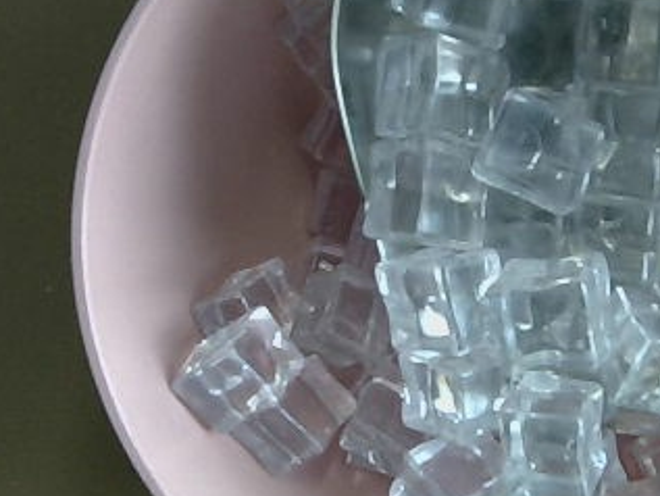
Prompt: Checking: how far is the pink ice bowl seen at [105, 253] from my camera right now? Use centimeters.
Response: 23.5 cm.

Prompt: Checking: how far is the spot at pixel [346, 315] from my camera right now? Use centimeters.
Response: 25.5 cm.

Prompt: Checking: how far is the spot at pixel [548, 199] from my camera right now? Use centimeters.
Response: 21.8 cm.

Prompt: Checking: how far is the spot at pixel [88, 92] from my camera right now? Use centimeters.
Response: 32.9 cm.

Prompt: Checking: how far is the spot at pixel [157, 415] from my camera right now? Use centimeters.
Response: 24.0 cm.

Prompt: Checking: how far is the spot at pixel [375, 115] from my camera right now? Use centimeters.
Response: 22.8 cm.

